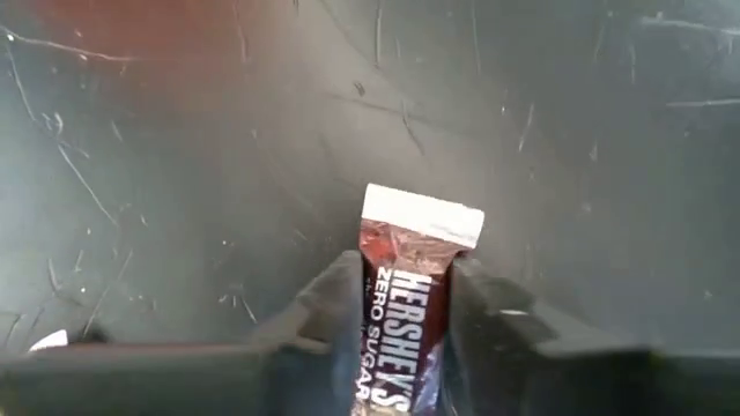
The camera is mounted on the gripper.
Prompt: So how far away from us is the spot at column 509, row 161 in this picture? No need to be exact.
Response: About 107 mm

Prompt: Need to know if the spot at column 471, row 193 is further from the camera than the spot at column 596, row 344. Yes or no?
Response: Yes

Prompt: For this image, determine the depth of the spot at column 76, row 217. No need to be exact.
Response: About 109 mm

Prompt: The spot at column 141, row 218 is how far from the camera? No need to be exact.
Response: About 108 mm

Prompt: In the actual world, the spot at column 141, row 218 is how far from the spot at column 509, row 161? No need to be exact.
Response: About 107 mm

